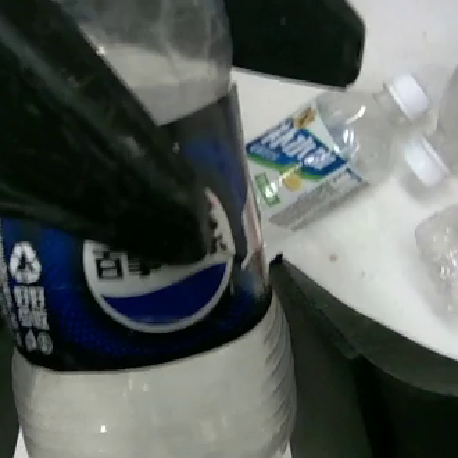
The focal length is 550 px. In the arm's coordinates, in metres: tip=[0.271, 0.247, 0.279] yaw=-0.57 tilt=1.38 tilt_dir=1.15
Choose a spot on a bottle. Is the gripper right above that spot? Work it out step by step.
Bottle: pixel (331, 149)
Where the gripper would land: (155, 271)
Offset right in the image ≈ -0.015 m (as if seen from straight overhead; perspective puts the point's pixel right of the landing spot)
Offset up in the image ≈ 0.131 m
Image right, in the arm's axes = (cos(yaw), sin(yaw)) = (cos(-0.57), sin(-0.57)) = (0.842, -0.540)
Image up, in the arm's axes = (-sin(yaw), cos(yaw)) = (0.540, 0.842)
Move = offset right × image right + offset up × image up = -0.015 × (0.842, -0.540) + 0.131 × (0.540, 0.842) = (0.058, 0.118) m
New position = tip + move = (0.271, 0.247) + (0.058, 0.118) = (0.329, 0.365) m
Distance to move = √(0.058² + 0.118²) = 0.131 m
Lined up (within 0.02 m)? 0.131 ≥ 0.02, so no
